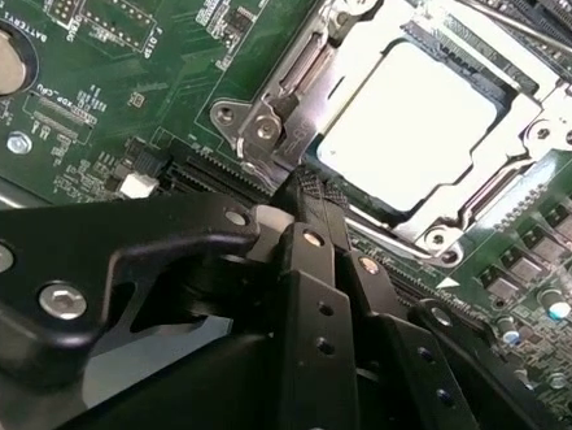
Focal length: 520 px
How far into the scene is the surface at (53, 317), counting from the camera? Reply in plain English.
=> About 6.5 cm from the camera.
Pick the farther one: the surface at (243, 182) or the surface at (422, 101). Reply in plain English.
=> The surface at (243, 182) is further away.
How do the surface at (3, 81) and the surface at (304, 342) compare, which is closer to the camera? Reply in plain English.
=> Closer: the surface at (304, 342)
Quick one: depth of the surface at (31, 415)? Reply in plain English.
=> Approximately 6.3 cm.
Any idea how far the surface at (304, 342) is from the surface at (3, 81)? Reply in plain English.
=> Just about 12.8 cm.
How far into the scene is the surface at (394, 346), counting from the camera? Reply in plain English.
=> It's 9.2 cm away.
